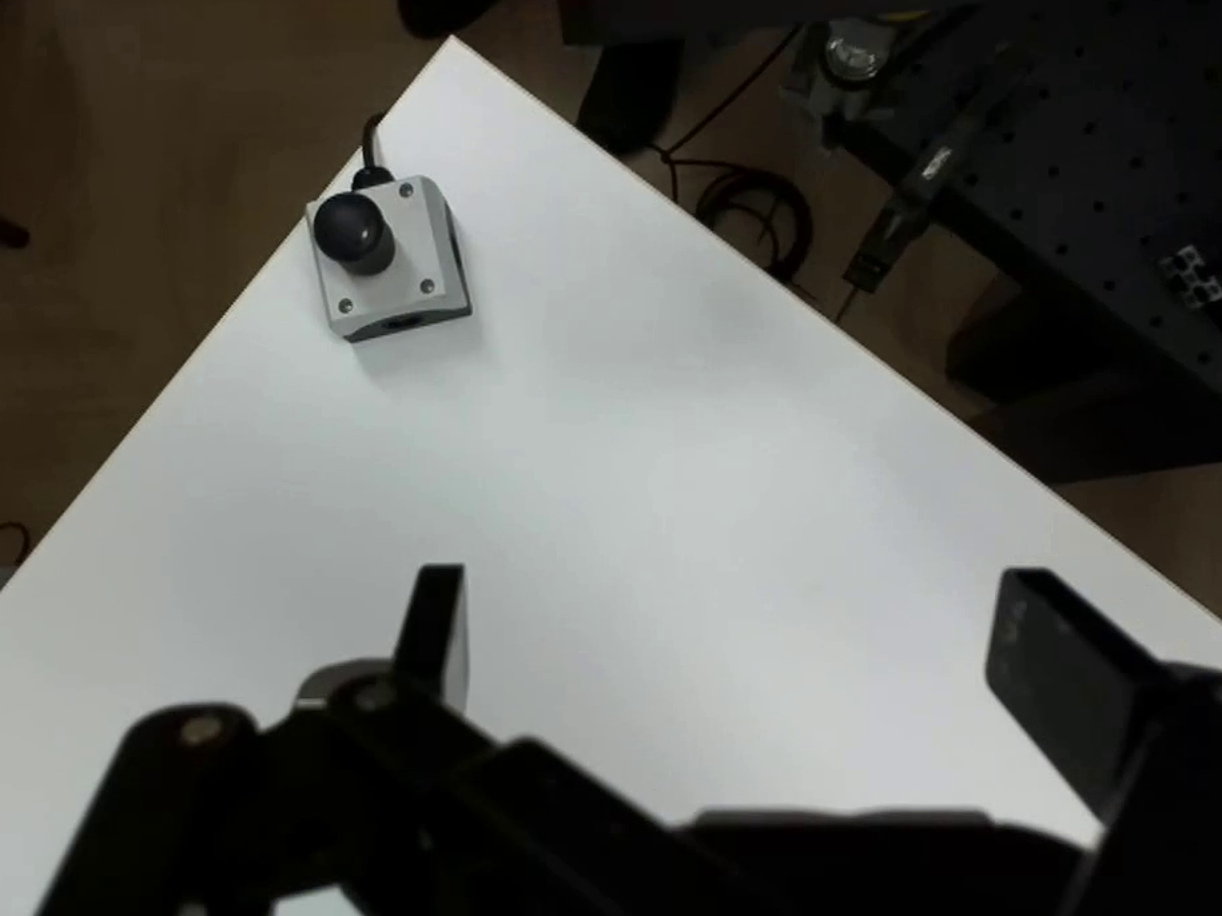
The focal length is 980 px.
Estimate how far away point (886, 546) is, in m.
0.574
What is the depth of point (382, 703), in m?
0.114
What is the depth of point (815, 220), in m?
1.341
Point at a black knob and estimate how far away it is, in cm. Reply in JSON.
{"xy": [353, 235], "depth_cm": 51.8}
